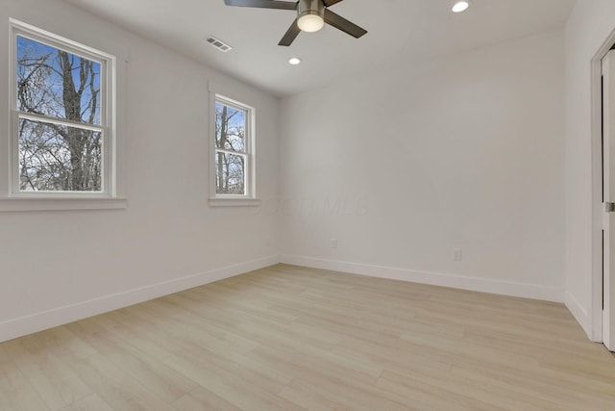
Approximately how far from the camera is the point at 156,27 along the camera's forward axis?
285cm

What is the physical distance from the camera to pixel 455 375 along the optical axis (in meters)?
1.70

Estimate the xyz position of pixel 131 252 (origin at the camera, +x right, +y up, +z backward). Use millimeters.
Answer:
(-1810, -483, -2928)

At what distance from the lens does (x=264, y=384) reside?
1.63 m

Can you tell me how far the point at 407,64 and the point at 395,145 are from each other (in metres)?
1.03

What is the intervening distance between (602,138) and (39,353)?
4.27 m

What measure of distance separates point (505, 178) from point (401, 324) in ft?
6.74

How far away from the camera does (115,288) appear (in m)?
2.79

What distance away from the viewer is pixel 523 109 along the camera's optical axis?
306 centimetres

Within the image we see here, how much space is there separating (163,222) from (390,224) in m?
2.82

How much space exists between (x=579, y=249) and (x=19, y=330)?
4.61 metres

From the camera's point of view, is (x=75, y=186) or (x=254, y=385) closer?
(x=254, y=385)

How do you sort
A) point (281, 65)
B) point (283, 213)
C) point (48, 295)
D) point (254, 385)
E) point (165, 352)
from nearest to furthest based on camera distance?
point (254, 385) < point (165, 352) < point (48, 295) < point (281, 65) < point (283, 213)

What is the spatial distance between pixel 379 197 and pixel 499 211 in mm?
1390

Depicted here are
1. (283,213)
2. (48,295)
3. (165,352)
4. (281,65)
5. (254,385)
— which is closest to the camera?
(254,385)

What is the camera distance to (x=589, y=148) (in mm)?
2189

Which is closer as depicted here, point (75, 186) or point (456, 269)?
point (75, 186)

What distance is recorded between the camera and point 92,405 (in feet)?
4.81

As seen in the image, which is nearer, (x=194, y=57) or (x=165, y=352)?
(x=165, y=352)

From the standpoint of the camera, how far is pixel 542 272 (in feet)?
9.82

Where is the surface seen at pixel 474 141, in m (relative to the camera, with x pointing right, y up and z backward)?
(1.94, 0.74, -3.32)

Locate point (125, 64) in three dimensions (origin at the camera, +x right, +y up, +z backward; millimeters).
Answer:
(-1830, 1410, -2867)

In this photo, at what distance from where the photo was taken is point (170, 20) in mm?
2742
